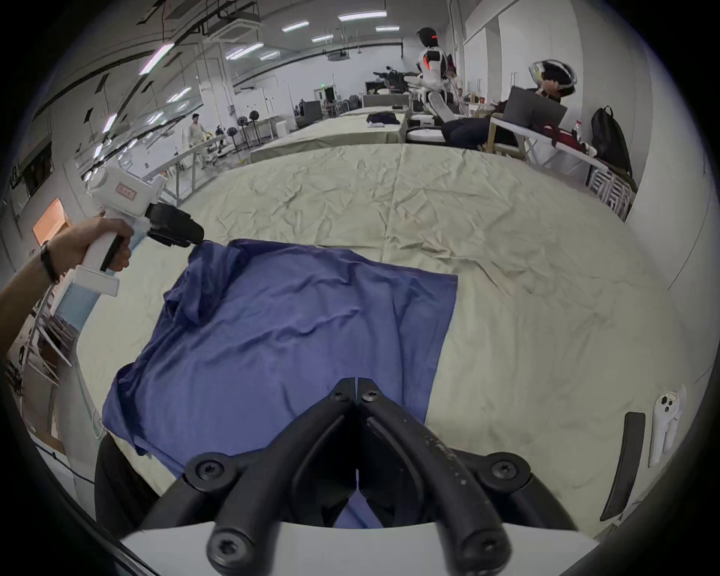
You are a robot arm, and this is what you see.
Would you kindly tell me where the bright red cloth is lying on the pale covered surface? The cloth lying on the left part of the pale covered surface is actually blue, not red.
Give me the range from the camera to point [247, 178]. 27.8 in
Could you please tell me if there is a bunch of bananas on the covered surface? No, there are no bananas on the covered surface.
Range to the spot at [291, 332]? 9.4 in
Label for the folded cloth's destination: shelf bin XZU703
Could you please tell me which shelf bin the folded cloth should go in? Shelf bin XZU703
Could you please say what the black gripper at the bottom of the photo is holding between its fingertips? Nothing visible; the fingertips are closed
